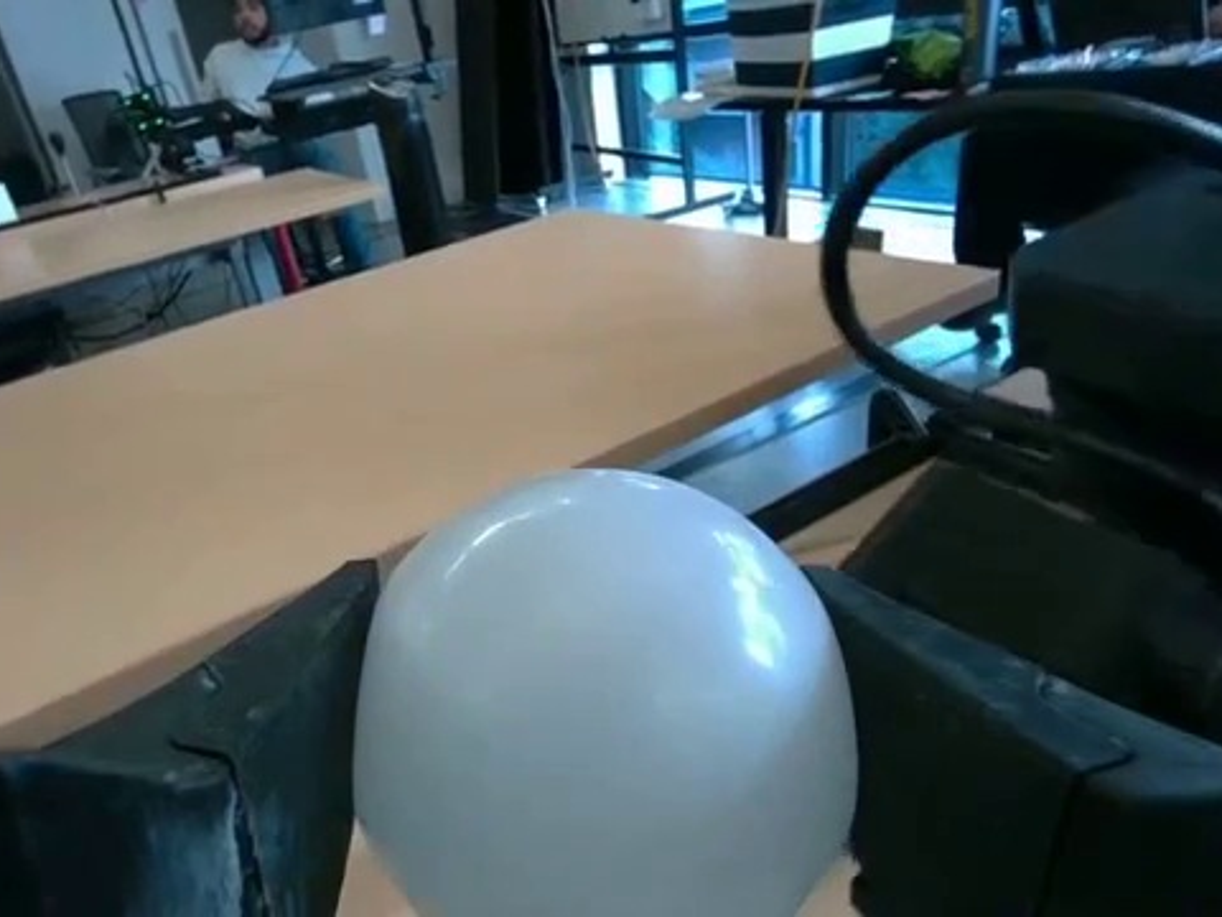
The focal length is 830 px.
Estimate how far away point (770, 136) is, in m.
2.573
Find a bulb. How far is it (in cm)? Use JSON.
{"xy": [604, 747], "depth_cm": 7.6}
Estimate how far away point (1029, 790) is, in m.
0.064
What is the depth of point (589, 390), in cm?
70.7
